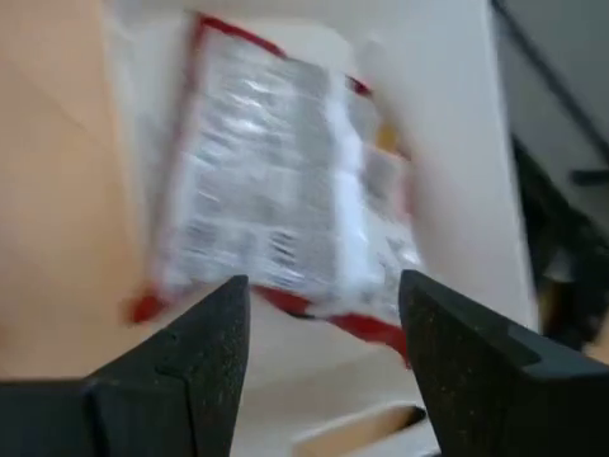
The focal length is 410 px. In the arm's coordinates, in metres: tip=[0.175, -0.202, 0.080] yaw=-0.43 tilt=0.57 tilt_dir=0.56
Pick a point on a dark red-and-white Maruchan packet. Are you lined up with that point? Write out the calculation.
Dark red-and-white Maruchan packet: at (286, 205)
Where the gripper would land: (272, 290)
Gap right in the image ~ 0.006 m
Gap up in the image ~ 0.032 m
Image right, in the arm's axes = (cos(yaw), sin(yaw)) = (cos(-0.43), sin(-0.43)) = (0.909, -0.417)
Image up, in the arm's axes = (-sin(yaw), cos(yaw)) = (0.417, 0.909)
Move = gap right * image right + gap up * image up = 0.006 * (0.909, -0.417) + 0.032 * (0.417, 0.909) = (0.019, 0.027) m
New position = tip + move = (0.175, -0.202) + (0.019, 0.027) = (0.194, -0.175) m
Length of the move = sqrt(0.019**2 + 0.027**2) = 0.033 m
Lined up (within 0.02 m)? 0.033 >= 0.02, so no
